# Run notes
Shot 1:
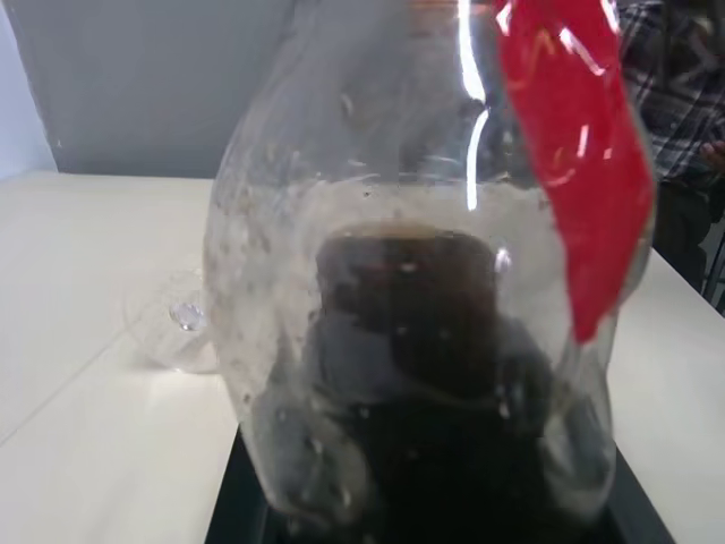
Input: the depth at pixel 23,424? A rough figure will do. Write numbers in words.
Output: nine inches
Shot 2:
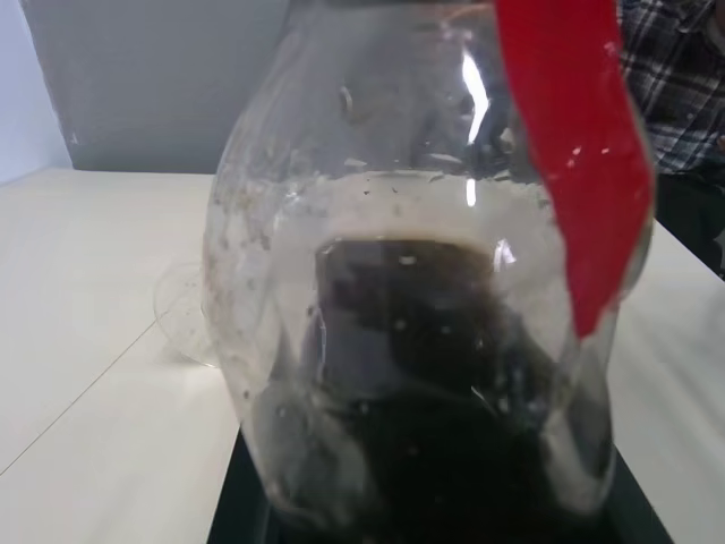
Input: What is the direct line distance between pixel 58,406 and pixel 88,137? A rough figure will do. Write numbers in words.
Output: twenty-four inches
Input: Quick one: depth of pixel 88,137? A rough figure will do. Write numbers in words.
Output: twenty-eight inches
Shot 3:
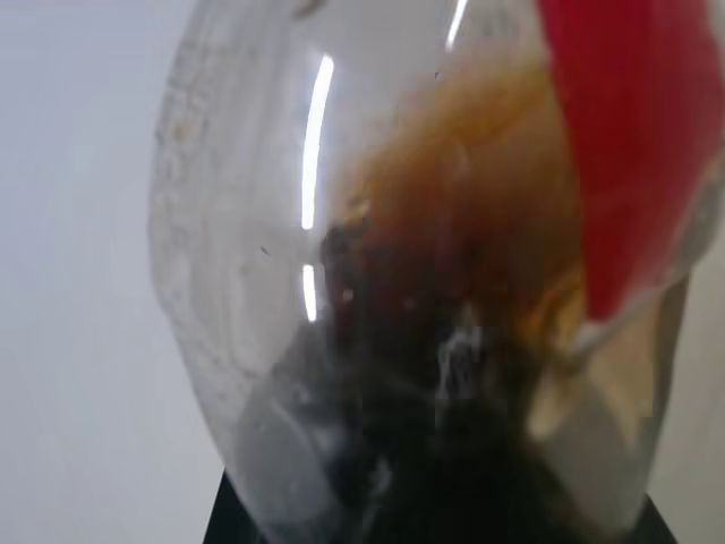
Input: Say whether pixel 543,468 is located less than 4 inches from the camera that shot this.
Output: yes
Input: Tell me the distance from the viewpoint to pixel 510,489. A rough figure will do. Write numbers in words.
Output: three inches
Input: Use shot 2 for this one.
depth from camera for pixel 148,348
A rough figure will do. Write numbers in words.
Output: eleven inches
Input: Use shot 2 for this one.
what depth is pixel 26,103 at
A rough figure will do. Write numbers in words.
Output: twenty-six inches
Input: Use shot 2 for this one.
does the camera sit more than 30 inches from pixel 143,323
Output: no
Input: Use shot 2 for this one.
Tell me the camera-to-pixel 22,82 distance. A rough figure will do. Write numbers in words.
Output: twenty-six inches
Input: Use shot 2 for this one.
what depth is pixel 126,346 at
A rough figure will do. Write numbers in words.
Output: twelve inches
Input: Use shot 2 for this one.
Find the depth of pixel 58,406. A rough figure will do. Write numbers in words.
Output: ten inches
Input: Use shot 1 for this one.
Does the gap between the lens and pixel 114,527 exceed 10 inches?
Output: no
